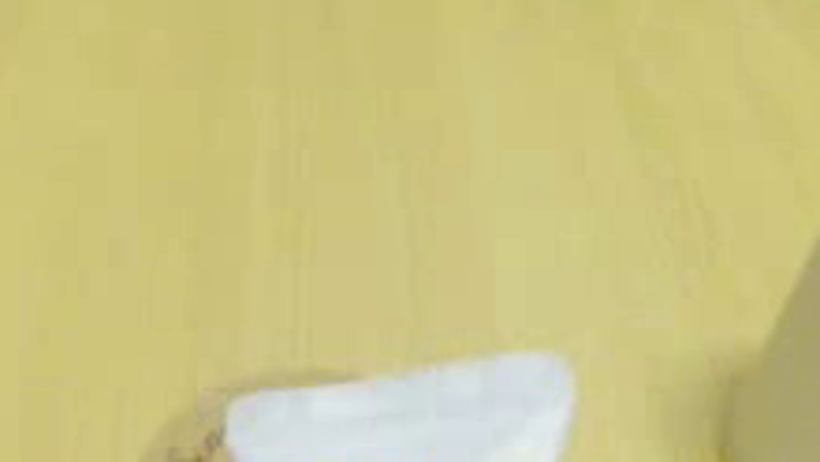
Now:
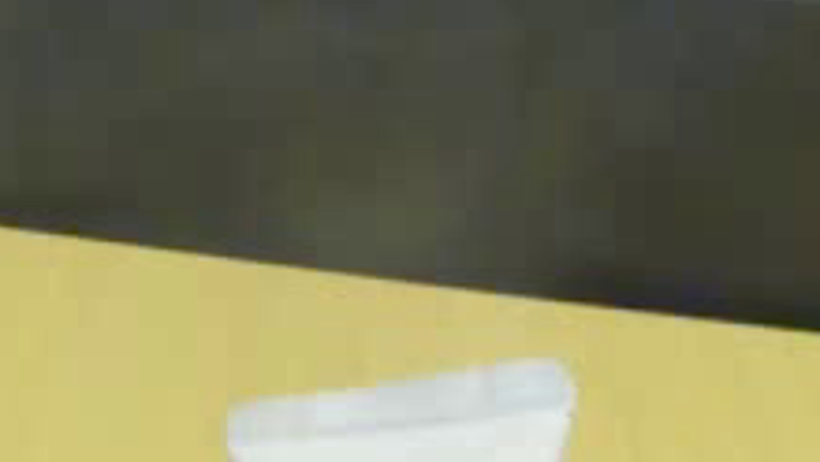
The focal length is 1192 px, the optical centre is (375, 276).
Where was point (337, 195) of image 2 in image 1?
out of view
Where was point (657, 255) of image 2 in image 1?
out of view
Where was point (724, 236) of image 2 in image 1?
out of view
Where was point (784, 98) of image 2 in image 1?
out of view
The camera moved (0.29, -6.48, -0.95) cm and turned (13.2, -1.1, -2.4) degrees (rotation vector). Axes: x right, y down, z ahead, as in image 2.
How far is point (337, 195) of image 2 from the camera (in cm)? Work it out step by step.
Match in image 1: out of view, so can't triangulate
Estimated depth ≈ 81.9 cm
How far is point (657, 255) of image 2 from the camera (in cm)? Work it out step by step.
Match in image 1: out of view, so can't triangulate
Estimated depth ≈ 84.0 cm
